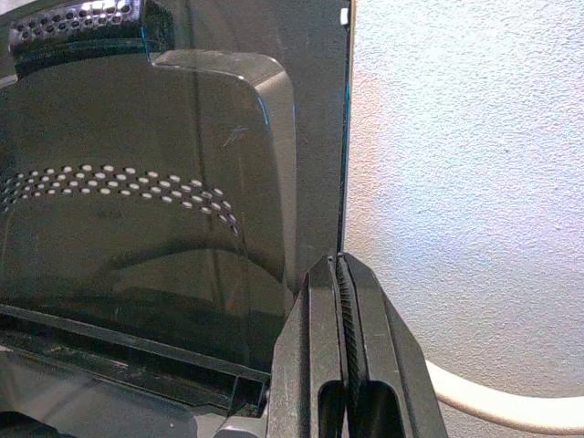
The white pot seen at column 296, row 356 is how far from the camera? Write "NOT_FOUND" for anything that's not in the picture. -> NOT_FOUND
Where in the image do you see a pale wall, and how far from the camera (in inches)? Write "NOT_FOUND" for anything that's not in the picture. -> column 465, row 182, 14.0 in
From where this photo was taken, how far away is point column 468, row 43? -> Maybe 13.3 in.
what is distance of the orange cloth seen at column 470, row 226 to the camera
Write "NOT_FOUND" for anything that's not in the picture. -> NOT_FOUND
